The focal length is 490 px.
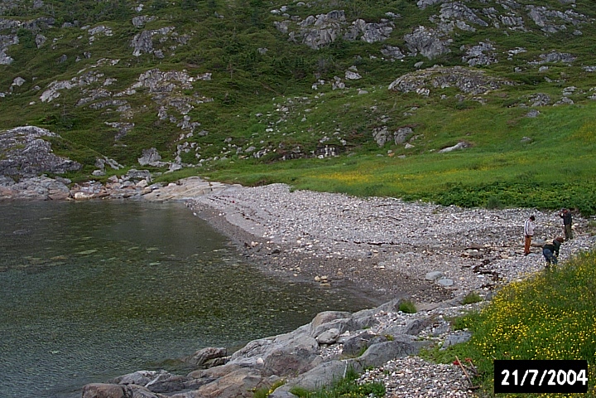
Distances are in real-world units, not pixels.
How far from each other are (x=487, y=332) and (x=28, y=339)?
17.8 m

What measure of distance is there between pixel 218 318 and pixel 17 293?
12076 millimetres

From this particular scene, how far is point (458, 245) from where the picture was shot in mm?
28828

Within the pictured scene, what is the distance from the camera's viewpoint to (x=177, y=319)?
73.2 feet

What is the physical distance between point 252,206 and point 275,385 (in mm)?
39160

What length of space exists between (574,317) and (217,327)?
1452 cm

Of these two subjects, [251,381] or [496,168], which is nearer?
[251,381]

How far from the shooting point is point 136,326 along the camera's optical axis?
70.7ft

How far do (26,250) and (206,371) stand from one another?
90.4 ft

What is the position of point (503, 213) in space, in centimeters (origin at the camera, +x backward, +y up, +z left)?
(-3422, -101, -1427)

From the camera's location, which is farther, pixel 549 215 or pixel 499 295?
pixel 549 215

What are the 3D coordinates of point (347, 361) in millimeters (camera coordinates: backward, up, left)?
(-12312, -4061, -1230)

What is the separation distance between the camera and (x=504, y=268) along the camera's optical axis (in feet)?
77.6

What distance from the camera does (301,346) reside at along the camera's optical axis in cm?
1541

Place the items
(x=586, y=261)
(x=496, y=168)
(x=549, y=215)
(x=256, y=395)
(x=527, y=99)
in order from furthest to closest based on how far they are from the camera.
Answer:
(x=527, y=99) → (x=496, y=168) → (x=549, y=215) → (x=586, y=261) → (x=256, y=395)

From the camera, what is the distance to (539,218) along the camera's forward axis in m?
32.4

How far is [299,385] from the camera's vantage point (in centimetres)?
1173

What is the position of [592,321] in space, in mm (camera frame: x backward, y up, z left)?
(-10453, -2588, -6237)

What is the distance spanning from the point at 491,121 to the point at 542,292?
65.6m

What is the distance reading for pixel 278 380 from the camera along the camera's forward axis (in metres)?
13.1

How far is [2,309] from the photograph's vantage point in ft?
78.6

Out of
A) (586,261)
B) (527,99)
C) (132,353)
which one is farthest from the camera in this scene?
(527,99)
